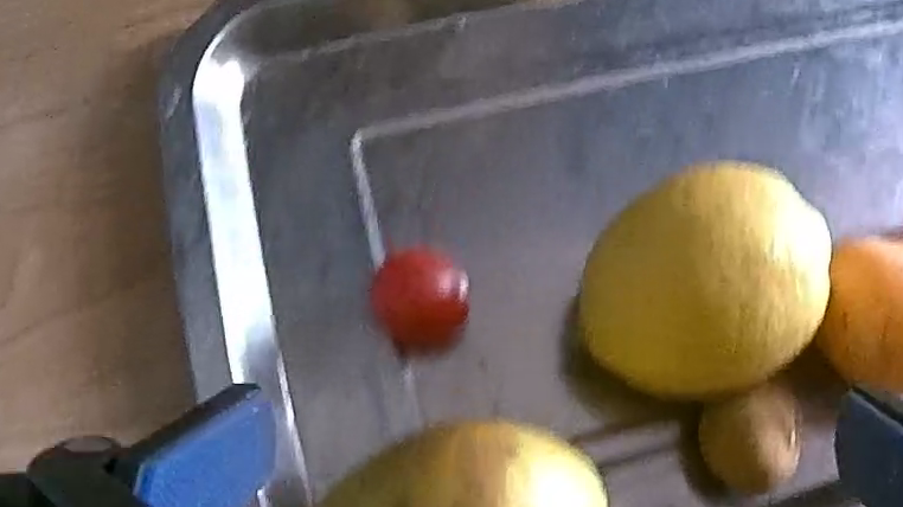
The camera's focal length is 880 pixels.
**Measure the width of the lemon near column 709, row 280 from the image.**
6.2cm

